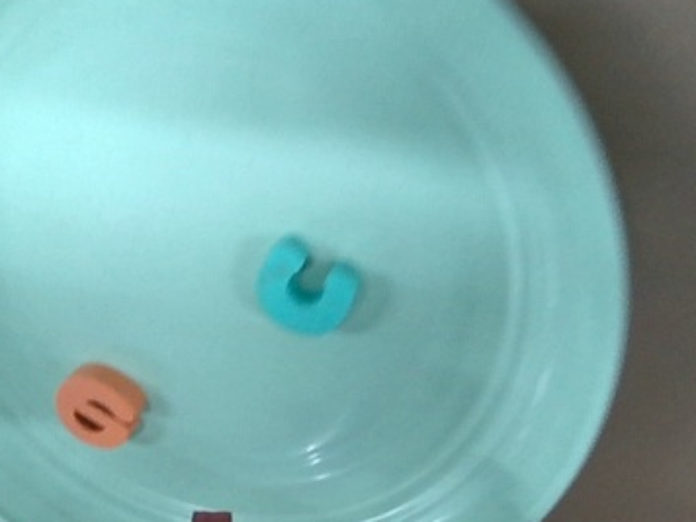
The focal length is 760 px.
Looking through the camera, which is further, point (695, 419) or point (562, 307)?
point (695, 419)

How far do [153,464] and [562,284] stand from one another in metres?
0.13

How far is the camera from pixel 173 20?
168 millimetres

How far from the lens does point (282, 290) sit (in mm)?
185

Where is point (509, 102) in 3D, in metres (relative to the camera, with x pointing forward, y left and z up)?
(0.154, -0.031, 0.031)

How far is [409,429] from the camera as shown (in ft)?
0.65

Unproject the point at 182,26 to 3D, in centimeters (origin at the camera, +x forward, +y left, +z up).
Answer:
(16.8, 3.7, 5.2)

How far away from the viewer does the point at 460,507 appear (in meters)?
0.19

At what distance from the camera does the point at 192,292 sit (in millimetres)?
195

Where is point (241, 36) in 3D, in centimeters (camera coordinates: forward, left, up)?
(16.7, 2.4, 4.9)

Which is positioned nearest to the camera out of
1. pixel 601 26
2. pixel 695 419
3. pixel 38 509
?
pixel 601 26

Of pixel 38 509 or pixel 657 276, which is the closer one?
pixel 657 276

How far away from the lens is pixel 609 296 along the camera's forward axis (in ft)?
0.53

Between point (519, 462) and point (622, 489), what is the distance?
0.129ft

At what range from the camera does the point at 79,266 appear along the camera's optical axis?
0.645 ft

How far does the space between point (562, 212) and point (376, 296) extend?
4.9 centimetres

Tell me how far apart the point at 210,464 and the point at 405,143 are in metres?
0.11

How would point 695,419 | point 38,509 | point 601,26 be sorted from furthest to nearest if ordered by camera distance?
point 38,509, point 695,419, point 601,26

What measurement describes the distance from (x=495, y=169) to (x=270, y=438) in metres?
0.10

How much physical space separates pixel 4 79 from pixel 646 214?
0.15 metres

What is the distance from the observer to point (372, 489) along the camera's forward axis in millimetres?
205

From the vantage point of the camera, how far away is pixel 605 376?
167 mm

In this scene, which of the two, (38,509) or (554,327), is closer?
(554,327)
